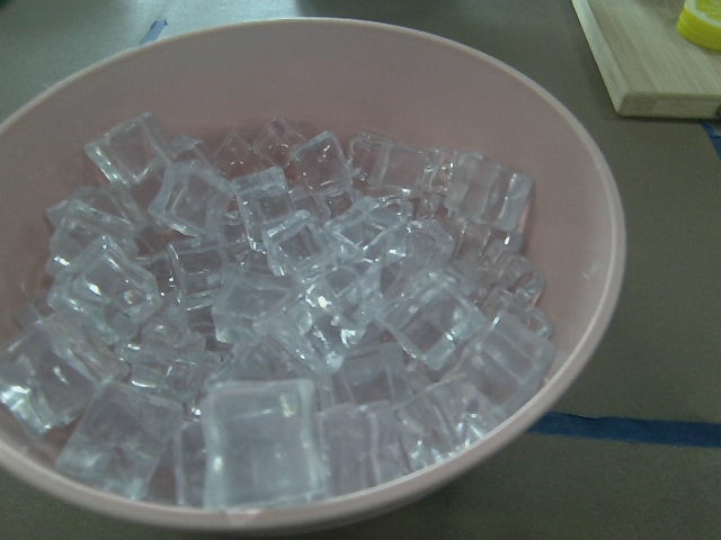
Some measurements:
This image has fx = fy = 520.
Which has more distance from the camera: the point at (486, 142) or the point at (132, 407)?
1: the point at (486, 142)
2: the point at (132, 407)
1
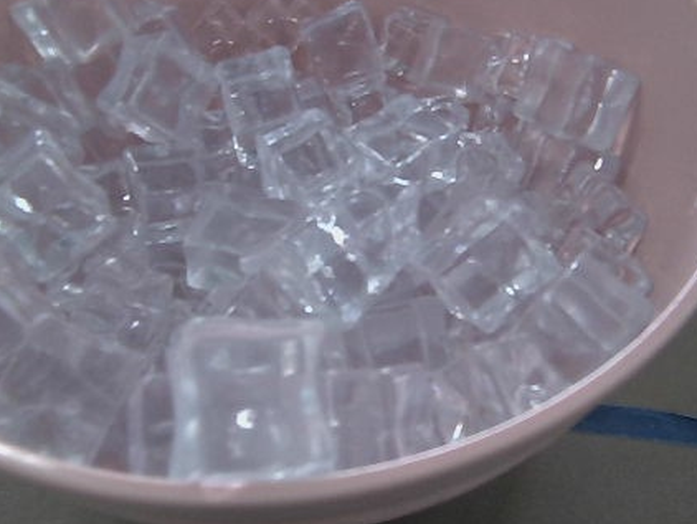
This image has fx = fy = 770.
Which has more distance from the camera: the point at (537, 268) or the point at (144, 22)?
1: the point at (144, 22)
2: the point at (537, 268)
1
